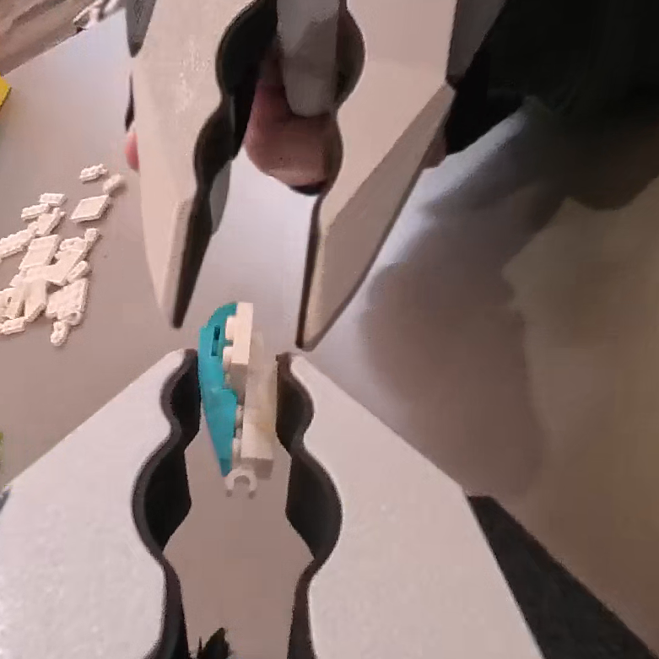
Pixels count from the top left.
- camera-to-surface at (545,444) distance: 207 mm
- depth to the surface at (176,373): 119 mm
- farthest of the surface at (3,119) and the surface at (422,356): the surface at (3,119)
- camera range to the surface at (111,550): 79 mm
- measured depth of the surface at (497,188): 281 mm
